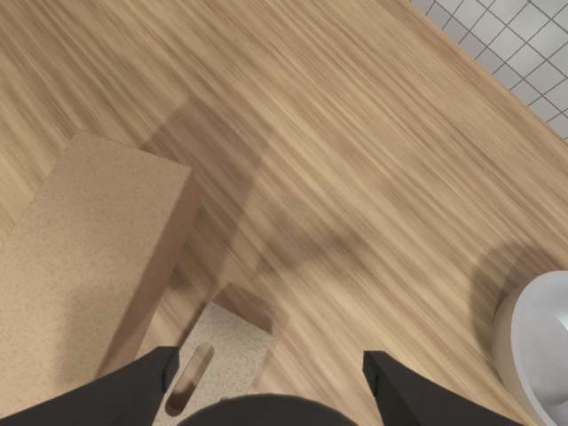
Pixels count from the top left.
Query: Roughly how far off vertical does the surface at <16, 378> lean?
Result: 90°
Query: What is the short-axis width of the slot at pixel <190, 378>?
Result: 0.009 m
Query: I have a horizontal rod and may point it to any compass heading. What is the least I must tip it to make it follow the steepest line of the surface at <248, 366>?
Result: 0°
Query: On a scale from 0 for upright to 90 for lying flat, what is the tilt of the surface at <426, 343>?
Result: 90°
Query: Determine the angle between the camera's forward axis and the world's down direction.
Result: 21°
